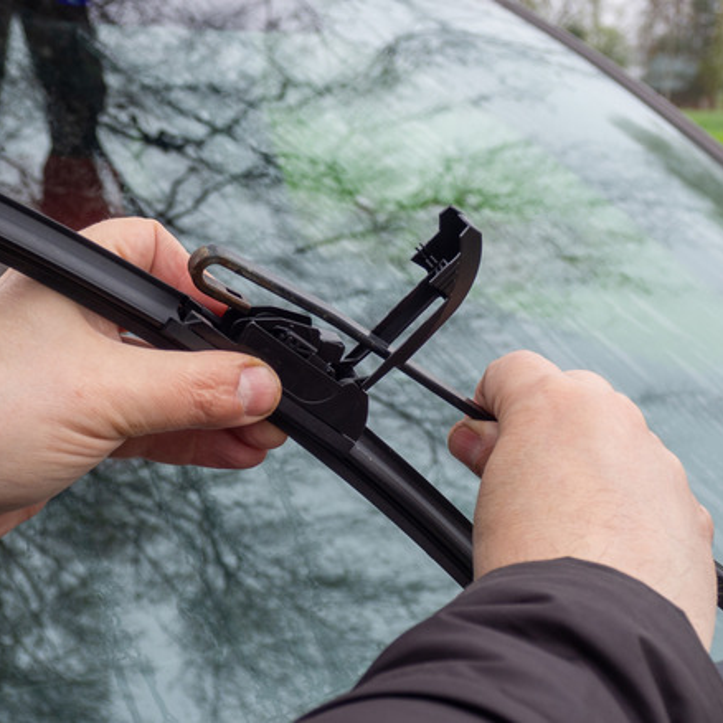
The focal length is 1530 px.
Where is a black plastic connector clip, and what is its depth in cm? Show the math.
Position in the image: (324, 350)
Opposite edges: (231, 337), (459, 304)
Apparent size = √((459 - 231)² + (337 - 304)²) = 230 px
Actual size ≈ 7.8 cm
Depth = focal length · actual size / apparent size = 1530 · 7.8 / 230 = 51.9 cm
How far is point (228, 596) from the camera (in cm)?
60.9
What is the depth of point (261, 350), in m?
0.520
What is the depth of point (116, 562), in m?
0.603
